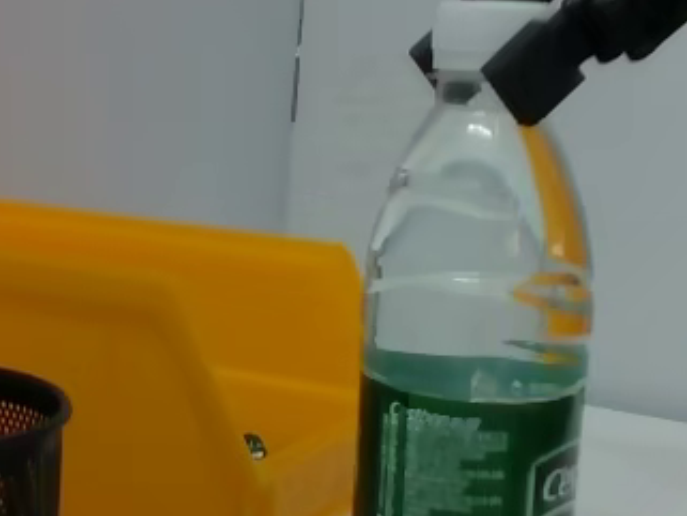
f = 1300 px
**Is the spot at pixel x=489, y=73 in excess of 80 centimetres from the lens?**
No

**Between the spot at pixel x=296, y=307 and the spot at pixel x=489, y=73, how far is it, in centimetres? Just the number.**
23.6

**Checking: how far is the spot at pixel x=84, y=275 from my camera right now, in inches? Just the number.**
16.8

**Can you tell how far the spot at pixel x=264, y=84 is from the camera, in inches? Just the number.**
33.4

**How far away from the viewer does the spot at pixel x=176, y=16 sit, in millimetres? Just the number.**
738

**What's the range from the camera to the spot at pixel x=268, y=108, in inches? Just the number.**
33.7

